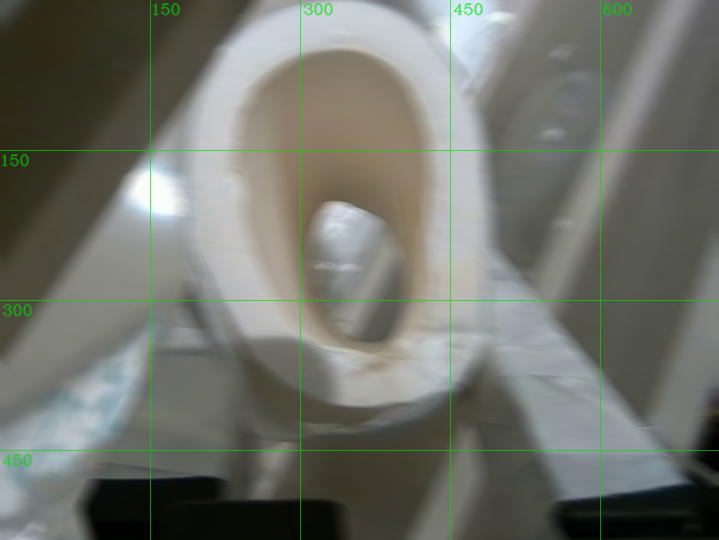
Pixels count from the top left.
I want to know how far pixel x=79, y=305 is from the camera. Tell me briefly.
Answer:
Pixel x=79, y=305 sits 12.3in from the camera.
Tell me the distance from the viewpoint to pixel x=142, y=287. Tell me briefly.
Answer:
Pixel x=142, y=287 sits 12.9in from the camera.
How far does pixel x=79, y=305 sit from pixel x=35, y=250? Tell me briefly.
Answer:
Pixel x=35, y=250 and pixel x=79, y=305 are 1.7in apart.
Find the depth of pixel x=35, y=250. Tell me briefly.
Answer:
The camera is separated from pixel x=35, y=250 by 12.1in.
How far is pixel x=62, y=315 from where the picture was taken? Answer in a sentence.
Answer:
From where the picture was taken, pixel x=62, y=315 is about 12.2in away.
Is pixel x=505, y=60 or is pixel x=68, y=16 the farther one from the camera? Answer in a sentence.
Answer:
In this photo, of pixel x=505, y=60 and pixel x=68, y=16, the more distant one is pixel x=505, y=60.
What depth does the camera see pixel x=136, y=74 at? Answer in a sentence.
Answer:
The distance between the camera and pixel x=136, y=74 comes out to 13.5in.
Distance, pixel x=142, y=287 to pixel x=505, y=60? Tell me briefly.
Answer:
The estimated distance from pixel x=505, y=60 to pixel x=142, y=287 is 12.1in.
